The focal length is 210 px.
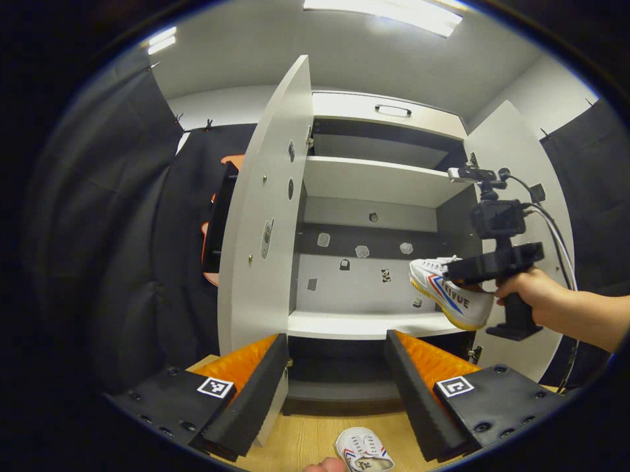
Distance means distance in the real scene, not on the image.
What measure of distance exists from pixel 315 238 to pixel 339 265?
119 mm

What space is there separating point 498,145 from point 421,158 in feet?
1.078

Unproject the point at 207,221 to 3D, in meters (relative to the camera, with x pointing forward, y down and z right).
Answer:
(0.906, -0.080, -0.512)

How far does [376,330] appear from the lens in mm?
385

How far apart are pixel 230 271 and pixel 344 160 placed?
0.406m

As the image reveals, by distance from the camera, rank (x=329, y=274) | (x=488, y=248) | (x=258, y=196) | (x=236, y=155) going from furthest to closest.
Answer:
(x=236, y=155), (x=329, y=274), (x=488, y=248), (x=258, y=196)

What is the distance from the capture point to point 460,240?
50.0 centimetres

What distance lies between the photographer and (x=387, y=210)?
0.656 meters

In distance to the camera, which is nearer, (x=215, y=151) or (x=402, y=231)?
(x=402, y=231)

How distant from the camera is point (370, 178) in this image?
0.522 m

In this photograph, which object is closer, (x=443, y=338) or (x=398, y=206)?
(x=443, y=338)

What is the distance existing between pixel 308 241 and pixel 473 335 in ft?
1.843

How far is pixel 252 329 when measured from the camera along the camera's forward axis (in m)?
0.196

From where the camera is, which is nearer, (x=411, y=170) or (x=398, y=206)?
(x=411, y=170)

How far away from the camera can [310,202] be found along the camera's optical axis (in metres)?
0.663

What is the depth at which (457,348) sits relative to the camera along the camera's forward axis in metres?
0.386

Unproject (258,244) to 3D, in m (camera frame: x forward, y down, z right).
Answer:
(0.220, 0.011, -0.061)

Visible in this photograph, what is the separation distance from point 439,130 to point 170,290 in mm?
1277

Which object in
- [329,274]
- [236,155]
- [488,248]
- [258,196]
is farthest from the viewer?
[236,155]

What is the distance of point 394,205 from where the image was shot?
0.658m

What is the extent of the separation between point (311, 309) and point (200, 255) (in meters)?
0.600

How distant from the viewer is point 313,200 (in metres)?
0.664

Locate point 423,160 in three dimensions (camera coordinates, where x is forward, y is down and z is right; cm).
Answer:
(62.9, -31.0, 37.8)
